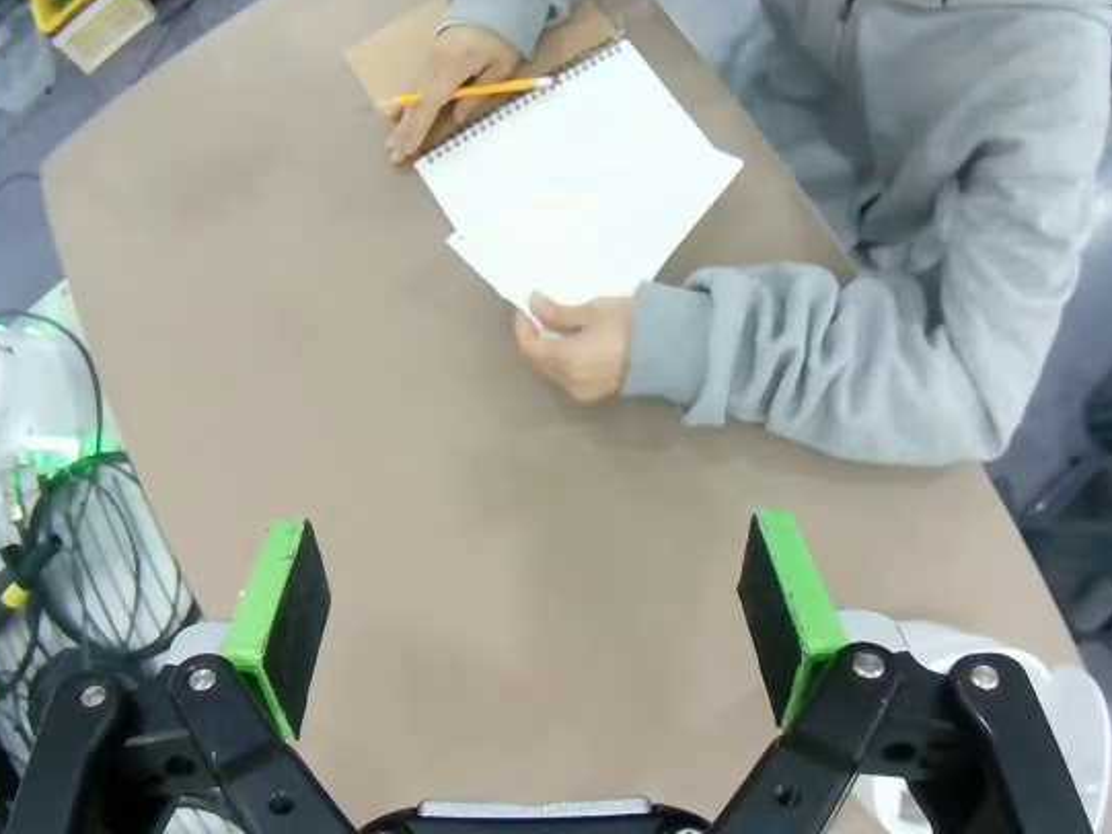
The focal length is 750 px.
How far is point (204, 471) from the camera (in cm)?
54.5
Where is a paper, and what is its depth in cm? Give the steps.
Pixel: (572, 192)
Edge pixels: (468, 262), (693, 123)
Apparent size = √((693 − 468)² + (262 − 123)²) = 264 px
Actual size ≈ 21.5 cm
Distance = focal length × actual size ÷ apparent size = 750 × 21.5 ÷ 264 = 61.1 cm
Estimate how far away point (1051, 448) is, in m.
1.44
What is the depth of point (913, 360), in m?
0.48
